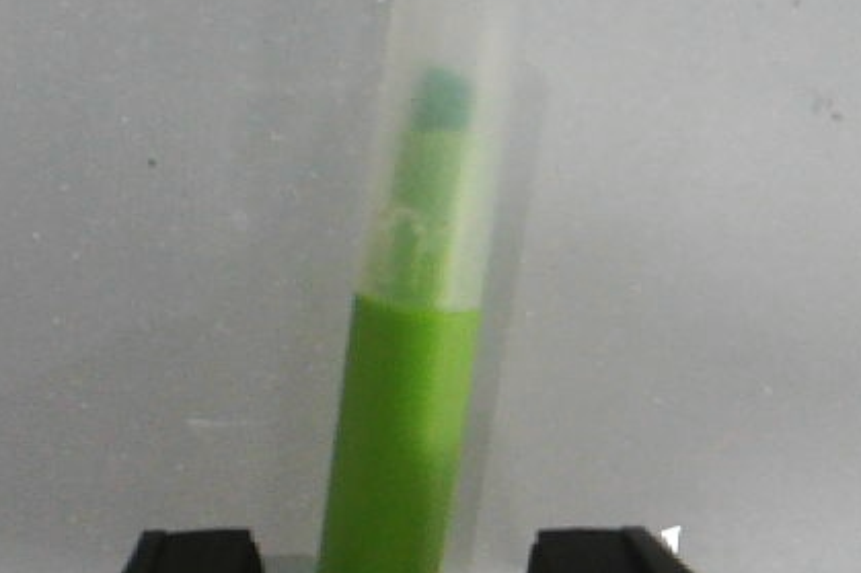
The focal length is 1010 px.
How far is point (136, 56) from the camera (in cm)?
12.1
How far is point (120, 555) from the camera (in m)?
0.132
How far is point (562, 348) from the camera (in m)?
0.126
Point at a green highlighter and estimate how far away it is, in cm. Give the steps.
Position in the image: (407, 380)
Edges: (339, 414), (463, 430)
Span in pixels = √((463 - 339)² + (430 - 414)²) = 125 px
True span ≈ 1.5 cm
Distance = focal length · true span / span in pixels = 1010 · 1.5 / 125 = 12.1 cm
